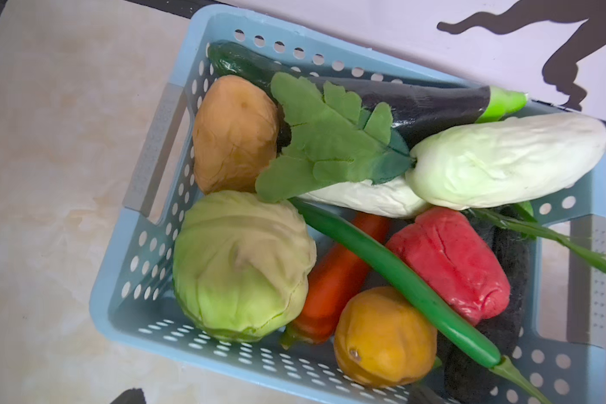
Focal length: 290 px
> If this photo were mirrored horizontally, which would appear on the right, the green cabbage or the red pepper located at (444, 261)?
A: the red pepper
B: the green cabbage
B
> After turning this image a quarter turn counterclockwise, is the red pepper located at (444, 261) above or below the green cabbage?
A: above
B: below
A
